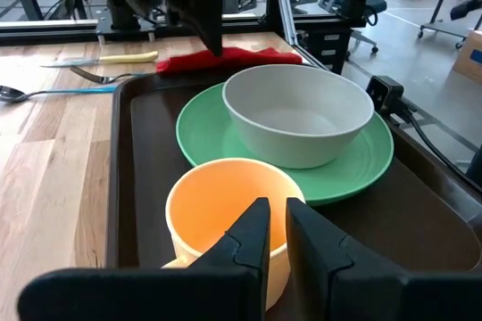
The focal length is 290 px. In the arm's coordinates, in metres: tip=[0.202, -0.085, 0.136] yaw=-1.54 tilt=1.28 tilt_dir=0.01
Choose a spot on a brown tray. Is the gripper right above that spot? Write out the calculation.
Brown tray: pixel (419, 218)
Spot straight below the gripper: below the image
Offset right in the image ≈ 0.167 m
Offset up in the image ≈ 0.128 m
Image right, in the arm's axes = (cos(yaw), sin(yaw)) = (cos(-1.54), sin(-1.54)) = (0.031, -1.000)
Image up, in the arm's axes = (-sin(yaw), cos(yaw)) = (1.000, 0.031)
Move = offset right × image right + offset up × image up = 0.167 × (0.031, -1.000) + 0.128 × (1.000, 0.031) = (0.133, -0.163) m
Target = tip + move = (0.202, -0.085) + (0.133, -0.163) = (0.335, -0.248) m
Distance to move = √(0.133² + (-0.163)²) = 0.210 m
Lined up (within 0.02 m)? 0.210 ≥ 0.02, so no
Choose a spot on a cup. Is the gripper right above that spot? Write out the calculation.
Cup: pixel (220, 187)
Spot straight below the gripper: below the image
Offset right in the image ≈ -0.033 m
Offset up in the image ≈ 0.086 m
Image right, in the arm's axes = (cos(yaw), sin(yaw)) = (cos(-1.54), sin(-1.54)) = (0.031, -1.000)
Image up, in the arm's axes = (-sin(yaw), cos(yaw)) = (1.000, 0.031)
Move = offset right × image right + offset up × image up = -0.033 × (0.031, -1.000) + 0.086 × (1.000, 0.031) = (0.085, 0.036) m
Target = tip + move = (0.202, -0.085) + (0.085, 0.036) = (0.287, -0.049) m
Distance to move = √(0.085² + 0.036²) = 0.092 m
Lined up (within 0.02 m)? 0.092 ≥ 0.02, so no
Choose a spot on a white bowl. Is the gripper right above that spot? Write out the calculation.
White bowl: pixel (301, 111)
Spot straight below the gripper: below the image
Offset right in the image ≈ 0.061 m
Offset up in the image ≈ 0.301 m
Image right, in the arm's axes = (cos(yaw), sin(yaw)) = (cos(-1.54), sin(-1.54)) = (0.031, -1.000)
Image up, in the arm's axes = (-sin(yaw), cos(yaw)) = (1.000, 0.031)
Move = offset right × image right + offset up × image up = 0.061 × (0.031, -1.000) + 0.301 × (1.000, 0.031) = (0.303, -0.052) m
Target = tip + move = (0.202, -0.085) + (0.303, -0.052) = (0.505, -0.137) m
Distance to move = √(0.303² + (-0.052)²) = 0.307 m
Lined up (within 0.02 m)? 0.307 ≥ 0.02, so no
